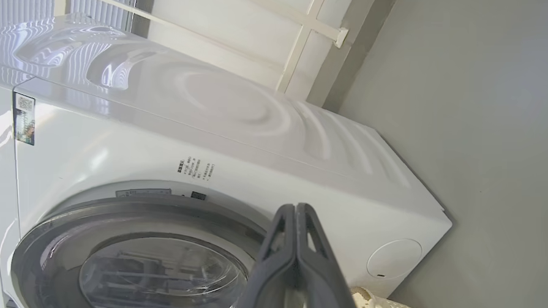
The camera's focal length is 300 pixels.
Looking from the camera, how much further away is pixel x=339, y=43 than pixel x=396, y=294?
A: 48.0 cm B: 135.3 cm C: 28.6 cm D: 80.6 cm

A: 48.0 cm

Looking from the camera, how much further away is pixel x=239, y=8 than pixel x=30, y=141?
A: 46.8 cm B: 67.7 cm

B: 67.7 cm

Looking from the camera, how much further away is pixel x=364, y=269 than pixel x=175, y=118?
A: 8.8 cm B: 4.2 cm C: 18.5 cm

A: 8.8 cm

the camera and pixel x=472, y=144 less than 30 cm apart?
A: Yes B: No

B: No

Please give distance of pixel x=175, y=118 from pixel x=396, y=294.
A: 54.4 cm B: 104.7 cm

A: 54.4 cm

